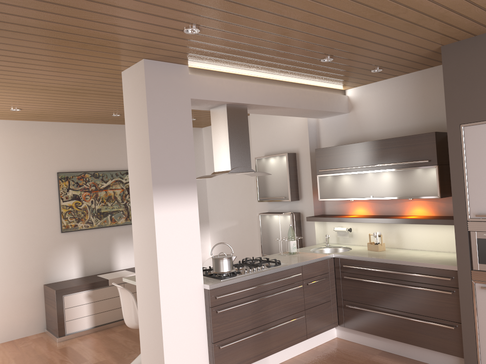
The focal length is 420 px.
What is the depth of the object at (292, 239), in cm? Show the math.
Endpoints: (291, 224), (292, 254)
Actual size ≈ 32.9 cm
Size in pixels = sqrt((292 - 291)^2 + (254 - 224)^2) = 30 px
Distance = focal length * actual size / size in pixels = 420 * 32.9 / 30 = 460.6 cm
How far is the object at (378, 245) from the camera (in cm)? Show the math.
Endpoints: (367, 244), (385, 244)
Actual size ≈ 18.9 cm
Size in pixels = 385 - 367 = 18 px
Distance = focal length * actual size / size in pixels = 420 * 18.9 / 18 = 441.0 cm
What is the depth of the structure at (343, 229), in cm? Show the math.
Endpoints: (333, 229), (351, 229)
Actual size ≈ 21.4 cm
Size in pixels = 351 - 333 = 18 px
Distance = focal length * actual size / size in pixels = 420 * 21.4 / 18 = 499.3 cm
